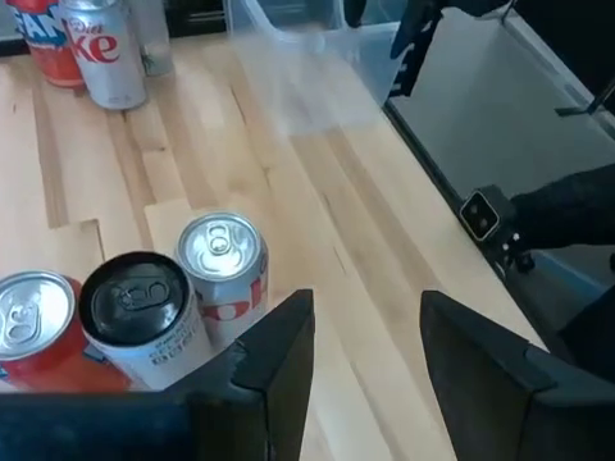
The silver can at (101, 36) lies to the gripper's left.
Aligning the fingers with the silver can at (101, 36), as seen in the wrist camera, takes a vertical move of 4.0 inches up.
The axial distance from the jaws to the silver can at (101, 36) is 14.1 inches.
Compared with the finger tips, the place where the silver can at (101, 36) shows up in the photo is higher.
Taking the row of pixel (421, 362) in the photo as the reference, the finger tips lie above it.
